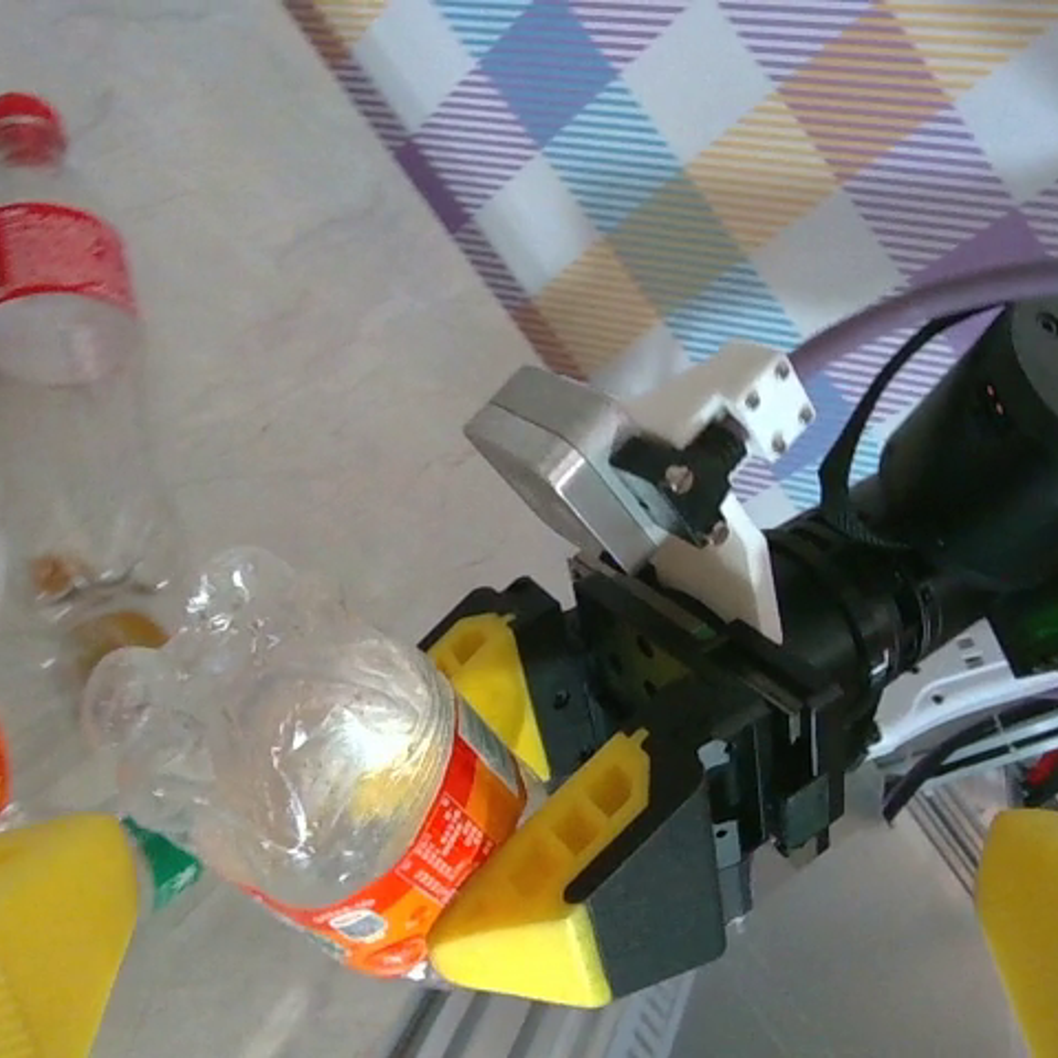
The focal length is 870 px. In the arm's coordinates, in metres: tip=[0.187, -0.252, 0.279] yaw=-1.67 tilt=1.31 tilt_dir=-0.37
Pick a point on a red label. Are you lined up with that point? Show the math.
Red label: at (27, 247)
Spot straight below the gripper: left of the image
Gap right in the image ≈ -0.089 m, after correcting for the viewing angle (in raw pixels, the point is right of the landing spot)
Gap up in the image ≈ 0.269 m
Image right, in the arm's axes = (cos(yaw), sin(yaw)) = (cos(-1.67), sin(-1.67)) = (-0.099, -0.995)
Image up, in the arm's axes = (-sin(yaw), cos(yaw)) = (0.995, -0.099)
Move = gap right × image right + gap up × image up = -0.089 × (-0.099, -0.995) + 0.269 × (0.995, -0.099) = (0.276, 0.062) m
Goal = tip + move = (0.187, -0.252) + (0.276, 0.062) = (0.463, -0.190) m
Length of the move = √(0.276² + 0.062²) = 0.283 m
Lined up (within 0.02 m)? 0.283 ≥ 0.02, so no
